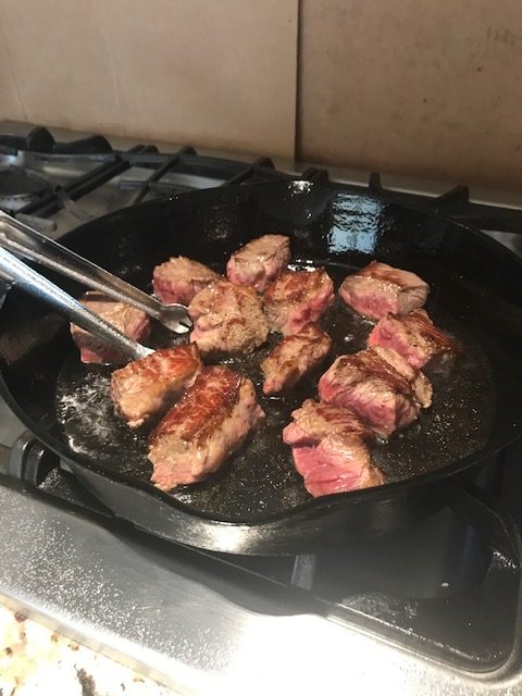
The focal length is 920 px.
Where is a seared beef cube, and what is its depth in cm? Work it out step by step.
Pixel: (203, 427)
Endpoints: (154, 484), (246, 378)
Size in pixels = sqrt((246 - 154)**2 + (484 - 378)**2) = 140 px
Real size ~ 7.0 cm
Depth = focal length * real size / size in pixels = 920 * 7.0 / 140 = 46.0 cm
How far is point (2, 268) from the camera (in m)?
0.484
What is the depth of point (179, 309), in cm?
56.3
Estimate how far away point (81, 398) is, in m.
0.508
